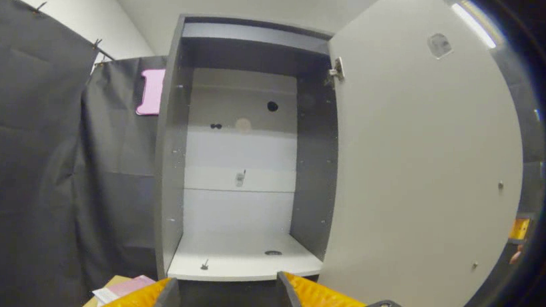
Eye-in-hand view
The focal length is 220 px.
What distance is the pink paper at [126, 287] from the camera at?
About 0.477 m from the camera.
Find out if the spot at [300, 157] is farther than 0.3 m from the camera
yes
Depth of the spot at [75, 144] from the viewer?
Depth: 0.757 m.
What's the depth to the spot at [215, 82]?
0.688 m from the camera.
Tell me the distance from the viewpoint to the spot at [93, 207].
0.745 m.
